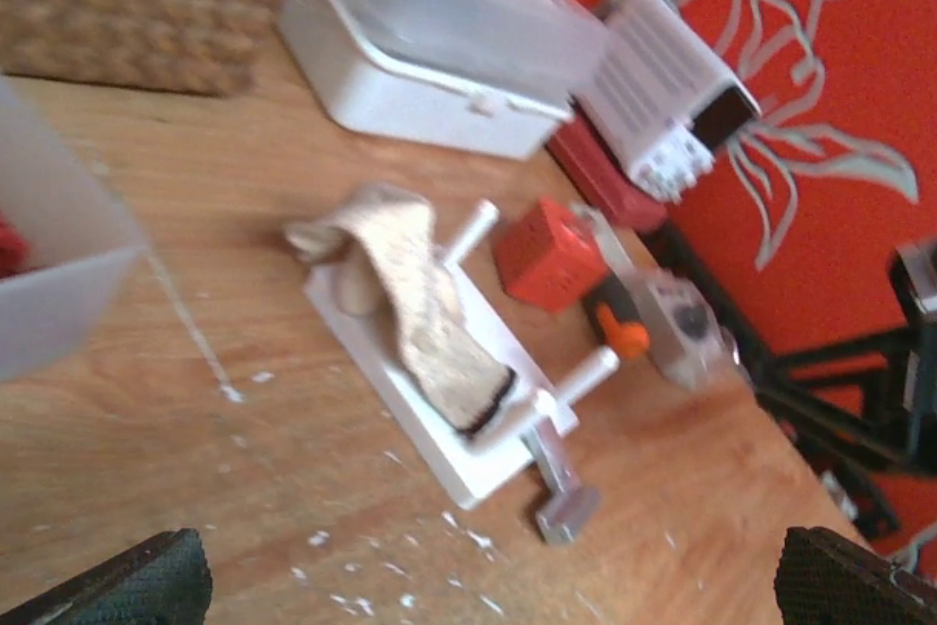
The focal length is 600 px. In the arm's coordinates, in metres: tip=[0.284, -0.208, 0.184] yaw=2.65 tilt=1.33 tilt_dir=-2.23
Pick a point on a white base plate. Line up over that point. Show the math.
White base plate: at (468, 474)
Where the gripper would land: below the image
Error right in the image ≈ 0.089 m
Error up in the image ≈ 0.142 m
Image right, in the arm's axes = (cos(yaw), sin(yaw)) = (cos(2.65), sin(2.65)) = (-0.882, 0.472)
Image up, in the arm's axes = (-sin(yaw), cos(yaw)) = (-0.472, -0.882)
Move = error right × image right + error up × image up = 0.089 × (-0.882, 0.472) + 0.142 × (-0.472, -0.882) = (-0.146, -0.083) m
Target = tip + move = (0.284, -0.208) + (-0.146, -0.083) = (0.138, -0.291) m
Length of the move = √((-0.146)² + (-0.083)²) = 0.168 m
Lined up to begin with (within 0.02 m)? 0.168 ≥ 0.02, so no
